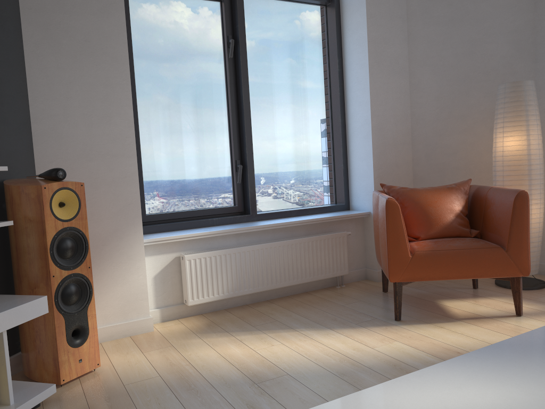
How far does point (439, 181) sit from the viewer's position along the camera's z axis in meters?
4.13

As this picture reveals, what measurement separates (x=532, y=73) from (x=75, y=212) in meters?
3.62

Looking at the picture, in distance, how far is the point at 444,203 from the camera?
10.7 ft

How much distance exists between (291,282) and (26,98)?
2199mm

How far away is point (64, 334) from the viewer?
91.8 inches

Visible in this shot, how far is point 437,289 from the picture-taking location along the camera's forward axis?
12.1ft

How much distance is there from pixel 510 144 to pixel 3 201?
3.37 metres

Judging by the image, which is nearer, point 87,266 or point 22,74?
point 87,266

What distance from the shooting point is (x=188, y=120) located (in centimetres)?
367

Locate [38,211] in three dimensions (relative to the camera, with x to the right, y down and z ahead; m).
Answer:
(-1.12, 0.03, 2.26)

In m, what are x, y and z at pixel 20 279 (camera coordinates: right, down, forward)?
(-1.26, 0.37, 2.37)

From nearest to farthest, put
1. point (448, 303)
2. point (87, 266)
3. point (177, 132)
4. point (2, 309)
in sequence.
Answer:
point (2, 309), point (87, 266), point (448, 303), point (177, 132)

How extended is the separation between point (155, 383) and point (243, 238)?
1444mm

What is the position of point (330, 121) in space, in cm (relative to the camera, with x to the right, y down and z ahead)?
(53, -76, 430)

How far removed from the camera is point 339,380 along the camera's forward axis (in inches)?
88.0

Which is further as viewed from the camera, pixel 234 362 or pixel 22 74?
pixel 22 74

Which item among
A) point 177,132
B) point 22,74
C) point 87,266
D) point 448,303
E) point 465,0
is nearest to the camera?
point 87,266

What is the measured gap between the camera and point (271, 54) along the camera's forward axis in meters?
3.99

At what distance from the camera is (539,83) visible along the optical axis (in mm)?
3828

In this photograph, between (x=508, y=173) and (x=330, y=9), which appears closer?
(x=508, y=173)

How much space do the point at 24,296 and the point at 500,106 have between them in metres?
3.38

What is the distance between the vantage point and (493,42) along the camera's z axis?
3916mm

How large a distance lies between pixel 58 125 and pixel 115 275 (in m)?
0.98
